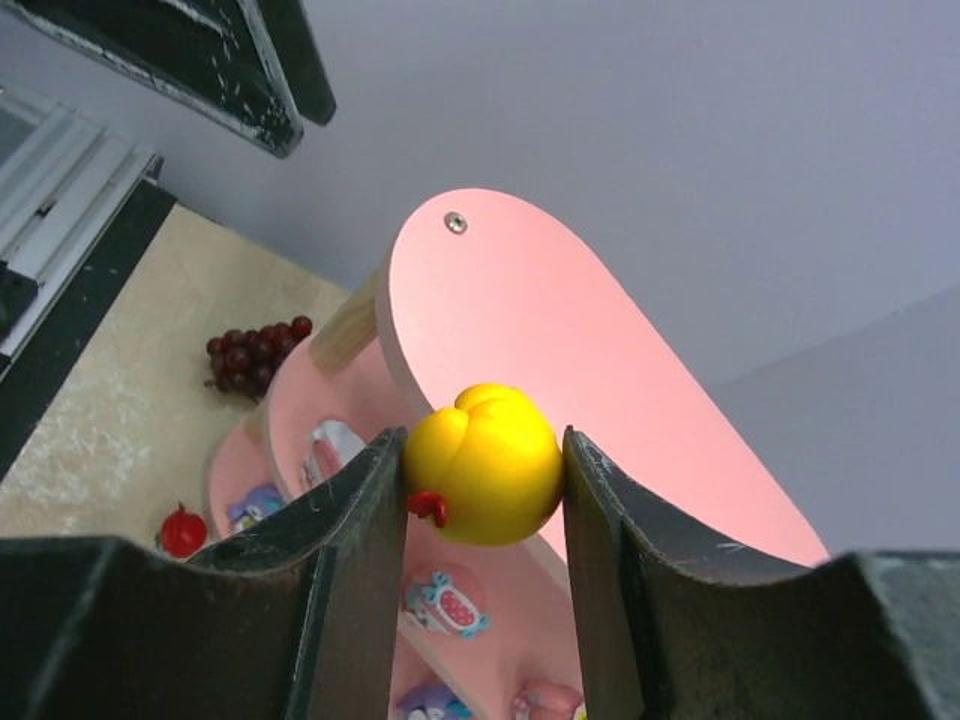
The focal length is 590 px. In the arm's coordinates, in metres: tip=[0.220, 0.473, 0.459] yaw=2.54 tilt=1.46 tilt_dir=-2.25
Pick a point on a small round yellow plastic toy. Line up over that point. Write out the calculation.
Small round yellow plastic toy: at (482, 458)
Where the gripper would land: (486, 440)
Offset right in the image ≈ -0.014 m
Offset up in the image ≈ -0.015 m
Image right, in the arm's axes = (cos(yaw), sin(yaw)) = (cos(2.54), sin(2.54)) = (-0.824, 0.566)
Image up, in the arm's axes = (-sin(yaw), cos(yaw)) = (-0.566, -0.824)
Move = offset right × image right + offset up × image up = -0.014 × (-0.824, 0.566) + (-0.015) × (-0.566, -0.824) = (0.020, 0.004) m
New position = tip + move = (0.220, 0.473) + (0.020, 0.004) = (0.240, 0.477) m
Distance to move = √(0.020² + 0.004²) = 0.02040 m
Lined up to begin with (within 0.02 m)? 0.02040 ≥ 0.02, so no
